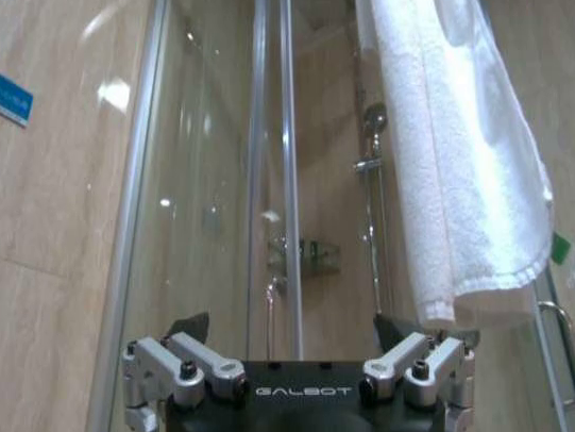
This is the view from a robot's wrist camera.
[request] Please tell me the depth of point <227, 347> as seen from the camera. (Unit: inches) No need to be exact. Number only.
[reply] 23
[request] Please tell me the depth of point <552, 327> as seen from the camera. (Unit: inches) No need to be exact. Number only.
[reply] 39
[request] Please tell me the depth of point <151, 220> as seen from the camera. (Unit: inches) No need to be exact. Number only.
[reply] 32
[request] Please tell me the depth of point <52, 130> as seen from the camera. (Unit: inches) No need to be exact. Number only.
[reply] 29
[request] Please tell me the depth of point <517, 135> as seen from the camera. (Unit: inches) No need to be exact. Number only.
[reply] 19
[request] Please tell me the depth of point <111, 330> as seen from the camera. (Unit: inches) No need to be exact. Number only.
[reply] 29
